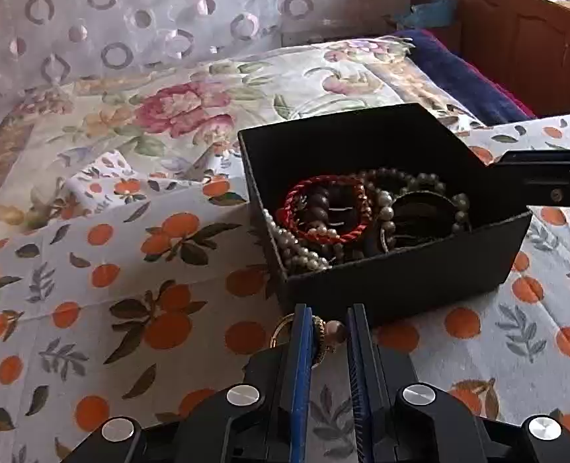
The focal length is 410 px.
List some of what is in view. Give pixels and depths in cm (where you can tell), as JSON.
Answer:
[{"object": "dark brown wooden bead bracelet", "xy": [331, 206]}, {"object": "black square open-top box", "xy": [397, 288], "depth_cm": 18.2}]

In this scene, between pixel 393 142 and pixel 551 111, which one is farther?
pixel 551 111

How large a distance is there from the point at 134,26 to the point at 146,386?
1951mm

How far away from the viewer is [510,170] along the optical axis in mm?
148

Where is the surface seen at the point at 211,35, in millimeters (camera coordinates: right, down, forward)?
(-384, -964, 1841)

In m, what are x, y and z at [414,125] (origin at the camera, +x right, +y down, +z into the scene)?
(0.089, -0.074, 0.264)

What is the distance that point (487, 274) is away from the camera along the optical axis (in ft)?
0.643

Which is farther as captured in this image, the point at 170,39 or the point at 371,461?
the point at 170,39

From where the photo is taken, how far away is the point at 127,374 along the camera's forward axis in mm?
194

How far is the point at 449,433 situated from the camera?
0.199ft

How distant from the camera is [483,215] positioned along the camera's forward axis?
0.213 metres

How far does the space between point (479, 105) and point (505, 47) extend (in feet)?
2.526

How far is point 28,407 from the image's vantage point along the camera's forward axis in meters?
0.178

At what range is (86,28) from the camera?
5.292 feet

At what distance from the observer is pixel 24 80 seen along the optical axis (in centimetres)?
165.1

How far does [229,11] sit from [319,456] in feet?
6.653

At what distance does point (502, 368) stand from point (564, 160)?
106 mm

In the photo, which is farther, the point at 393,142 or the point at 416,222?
the point at 393,142
